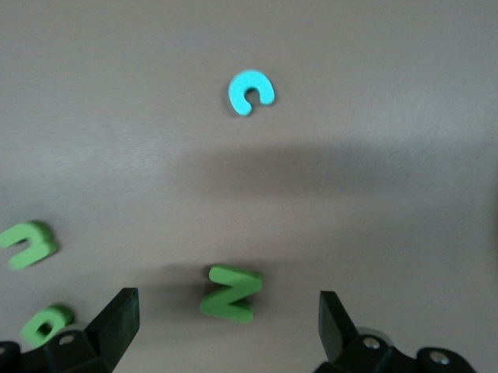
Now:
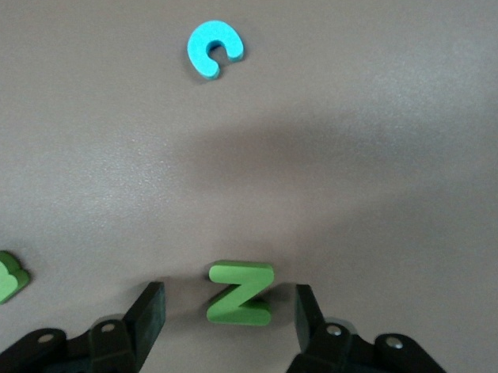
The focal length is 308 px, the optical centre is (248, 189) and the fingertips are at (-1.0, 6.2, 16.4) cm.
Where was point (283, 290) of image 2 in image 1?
[267, 294]
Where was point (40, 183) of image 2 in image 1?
[83, 172]
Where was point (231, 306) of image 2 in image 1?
[222, 302]
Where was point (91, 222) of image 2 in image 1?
[118, 212]
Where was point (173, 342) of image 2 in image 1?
[167, 325]
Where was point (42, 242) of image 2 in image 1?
[74, 220]
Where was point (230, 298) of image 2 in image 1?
[222, 296]
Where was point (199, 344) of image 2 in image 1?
[189, 330]
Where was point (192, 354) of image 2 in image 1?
[182, 337]
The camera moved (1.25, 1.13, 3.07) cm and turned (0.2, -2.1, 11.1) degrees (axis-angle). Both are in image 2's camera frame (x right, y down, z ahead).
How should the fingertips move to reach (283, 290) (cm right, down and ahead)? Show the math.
Same point in image 1: (267, 294)
Lens distortion: small
Corrected for the turn = (267, 294) rotated by (-0.2, 2.1, -11.1) degrees = (298, 289)
Shift in x = 298 − 283 = 15 px
Pixels from centre = 298 − 248 = 50 px
Depth = (focal length × move right − pixels from centre × move ahead) ÷ shift = (308 × 1.25 − 50 × 3.07) ÷ 15 = (385 − 153.5) ÷ 15 = 231.5 ÷ 15 = 15.4 cm
Right of the camera = (x − centre x) × depth ÷ focal length = (283 − 248) × 15.4 ÷ 308 = 1.8 cm
Down from the camera = (y − centre y) × depth ÷ focal length = (290 − 189) × 15.4 ÷ 308 = 5.1 cm
Offset = (right, down, depth) − fingertips = (1.8, 5.1, 15.4) − (-1.0, 6.2, 16.4) = (2.8, -1.1, -1.0) cm
Between the fingers? maybe
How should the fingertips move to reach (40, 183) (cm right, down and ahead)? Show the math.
Same point in image 1: (83, 172)
Lens distortion: small
Corrected for the turn = (83, 172) rotated by (-0.2, 2.1, -11.1) degrees = (97, 204)
Shift in x = 97 − 40 = 57 px
Pixels from centre = 97 − 248 = -151 px
Depth = (focal length × move right − pixels from centre × move ahead) ÷ shift = (308 × 1.25 − (-151) × 3.07) ÷ 57 = (385 − (-463.57)) ÷ 57 = 848.57 ÷ 57 = 14.9 cm
Right of the camera = (x − centre x) × depth ÷ focal length = (40 − 248) × 14.9 ÷ 308 = -10.1 cm
Down from the camera = (y − centre y) × depth ÷ focal length = (183 − 189) × 14.9 ÷ 308 = -0.3 cm
Offset = (right, down, depth) − fingertips = (-10.1, -0.3, 14.9) − (-1.0, 6.2, 16.4) = (-9.1, -6.5, -1.5) cm
Between the fingers? no
